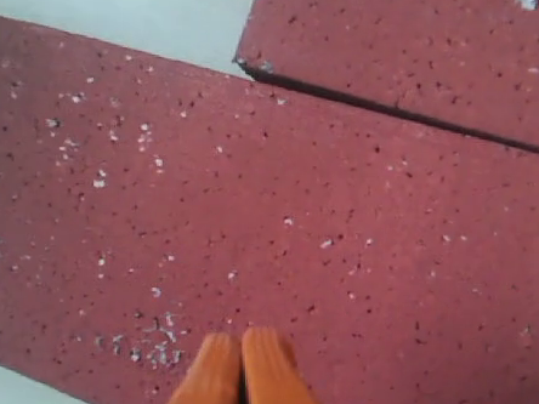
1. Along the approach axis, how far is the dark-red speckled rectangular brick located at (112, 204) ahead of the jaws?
9.0 centimetres
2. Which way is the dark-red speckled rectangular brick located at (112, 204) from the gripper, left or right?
Left
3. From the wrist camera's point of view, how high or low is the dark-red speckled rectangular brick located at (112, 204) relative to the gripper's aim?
Up 0.6 centimetres
